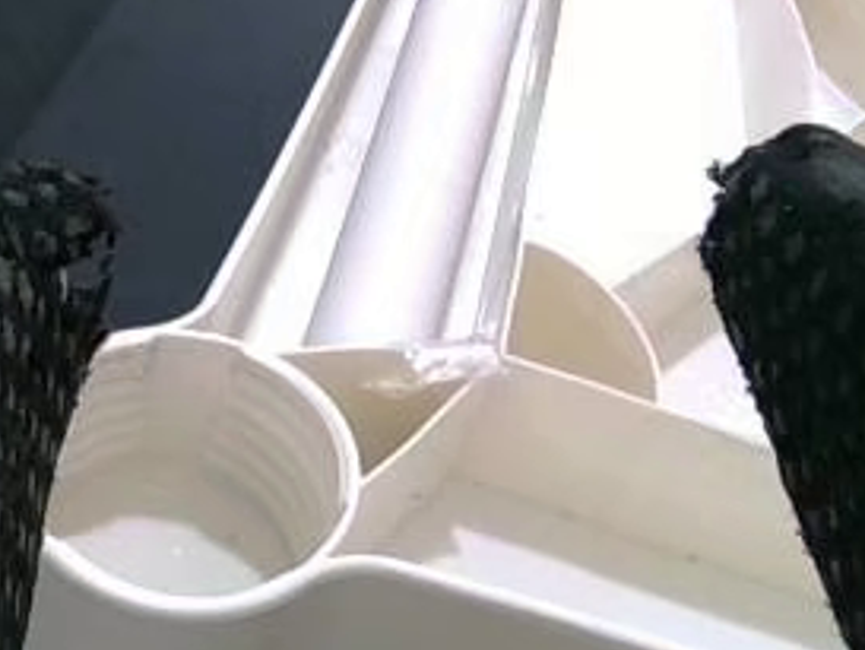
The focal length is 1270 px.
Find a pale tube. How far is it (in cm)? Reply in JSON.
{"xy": [391, 283], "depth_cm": 23.9}
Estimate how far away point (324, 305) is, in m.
0.240
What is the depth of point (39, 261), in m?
0.091
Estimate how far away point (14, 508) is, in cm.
8.0
